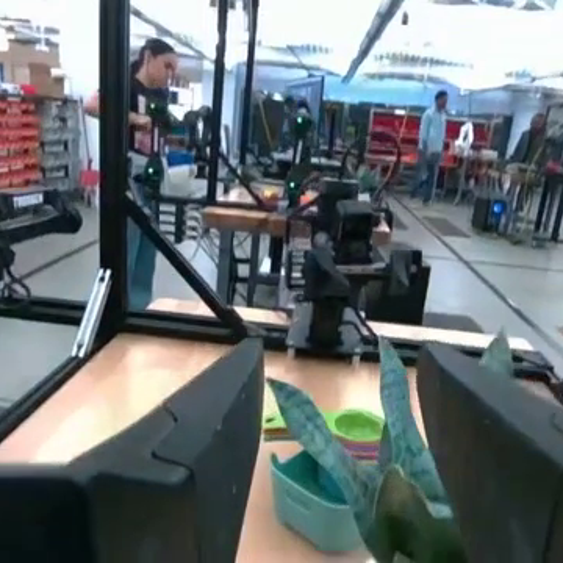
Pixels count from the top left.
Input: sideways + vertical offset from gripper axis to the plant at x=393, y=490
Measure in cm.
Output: Shift 3.5 cm to the right and 12.3 cm down.
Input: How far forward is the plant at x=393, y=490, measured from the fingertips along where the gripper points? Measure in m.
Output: 0.093 m more.
